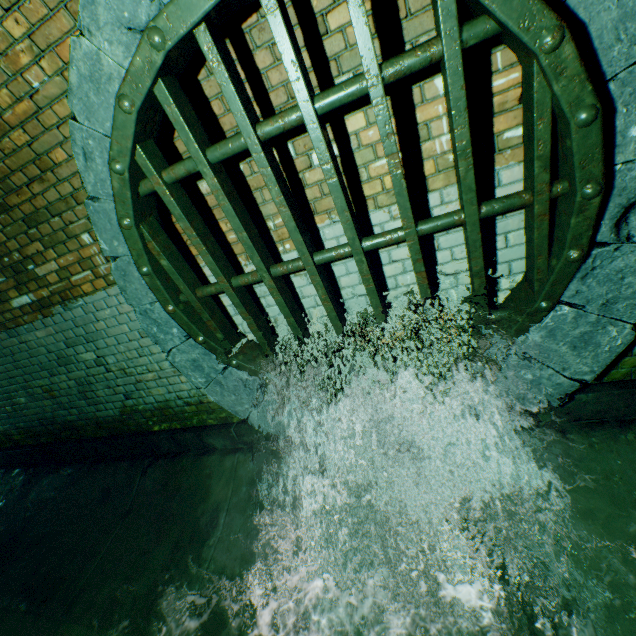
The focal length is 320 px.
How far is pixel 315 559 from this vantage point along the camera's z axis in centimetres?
231

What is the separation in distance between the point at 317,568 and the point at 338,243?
2289mm

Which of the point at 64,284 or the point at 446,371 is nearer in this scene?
the point at 446,371

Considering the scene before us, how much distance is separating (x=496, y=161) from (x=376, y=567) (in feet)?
8.66

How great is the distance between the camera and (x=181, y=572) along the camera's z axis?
8.50 feet

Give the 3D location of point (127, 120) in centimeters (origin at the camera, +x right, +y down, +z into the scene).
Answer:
(-89, -93, 150)

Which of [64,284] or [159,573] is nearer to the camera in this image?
[159,573]

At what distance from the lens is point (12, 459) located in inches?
180

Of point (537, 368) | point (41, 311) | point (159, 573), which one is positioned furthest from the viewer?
point (41, 311)

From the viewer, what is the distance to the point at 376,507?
2.41m

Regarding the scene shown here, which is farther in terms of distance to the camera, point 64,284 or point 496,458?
point 64,284

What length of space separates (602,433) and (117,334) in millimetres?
4017

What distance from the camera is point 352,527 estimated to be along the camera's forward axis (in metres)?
2.39

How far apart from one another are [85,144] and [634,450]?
3.89 m

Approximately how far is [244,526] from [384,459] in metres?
1.32

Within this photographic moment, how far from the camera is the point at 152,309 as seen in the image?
250cm

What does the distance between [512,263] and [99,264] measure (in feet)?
10.5

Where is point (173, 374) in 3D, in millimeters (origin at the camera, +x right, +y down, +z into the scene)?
(-1437, 562, 3180)

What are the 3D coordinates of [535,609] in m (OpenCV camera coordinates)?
(1.17, 1.57, 1.72)

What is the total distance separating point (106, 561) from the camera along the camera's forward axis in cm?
293

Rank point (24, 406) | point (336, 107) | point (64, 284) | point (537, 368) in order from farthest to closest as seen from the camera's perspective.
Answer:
point (24, 406) → point (64, 284) → point (537, 368) → point (336, 107)

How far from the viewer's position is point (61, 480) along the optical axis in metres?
3.96

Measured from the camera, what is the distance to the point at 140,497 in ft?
11.0
